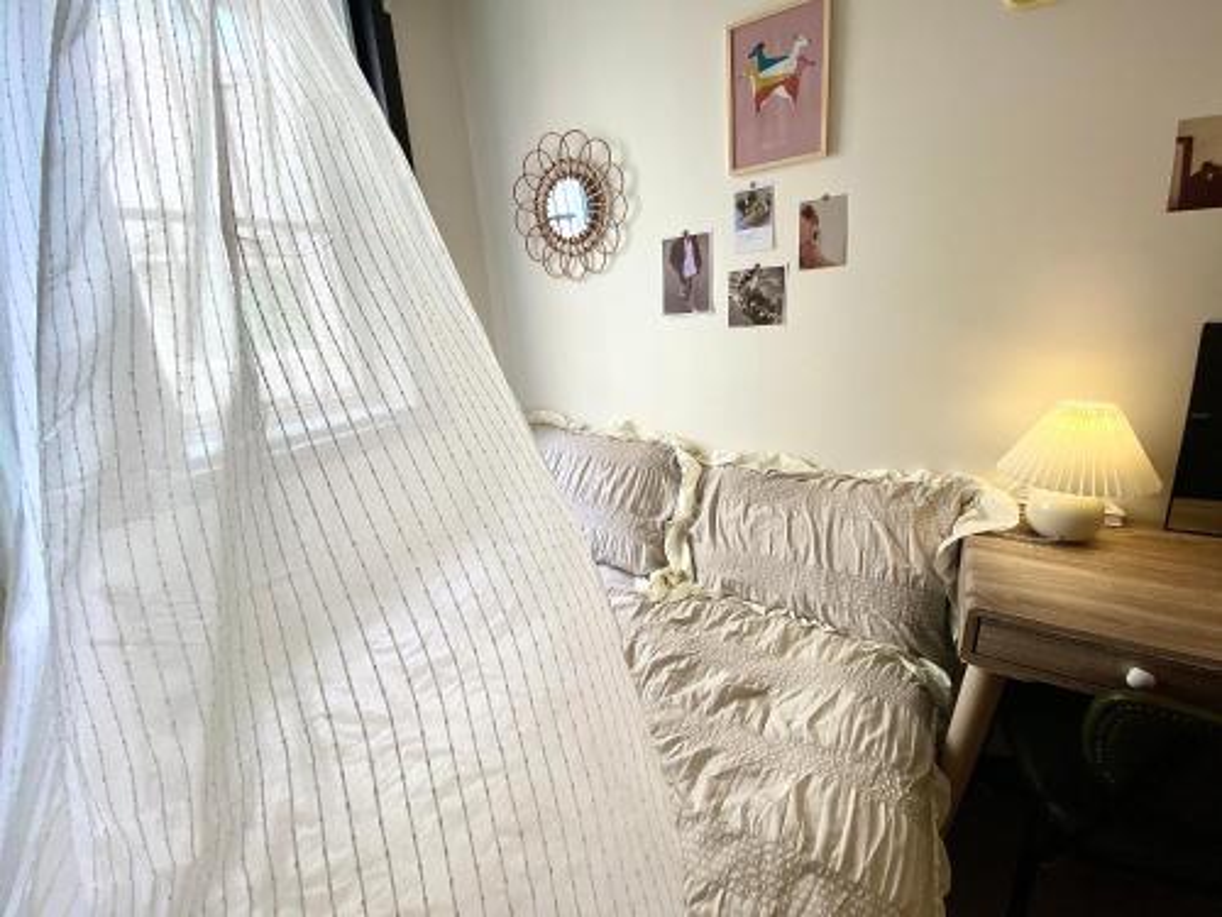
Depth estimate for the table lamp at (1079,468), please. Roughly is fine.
I'd estimate 43 in.
